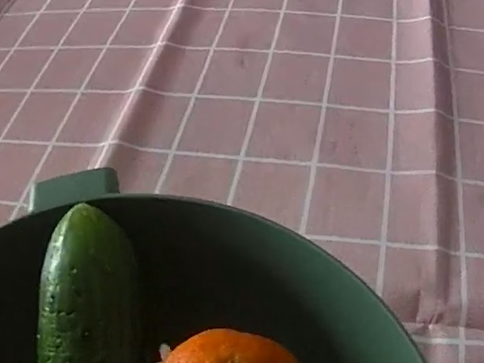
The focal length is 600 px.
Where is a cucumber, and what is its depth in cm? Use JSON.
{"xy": [88, 293], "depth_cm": 18.3}
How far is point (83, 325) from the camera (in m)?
0.182
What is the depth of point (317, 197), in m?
0.297
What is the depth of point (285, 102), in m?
0.340
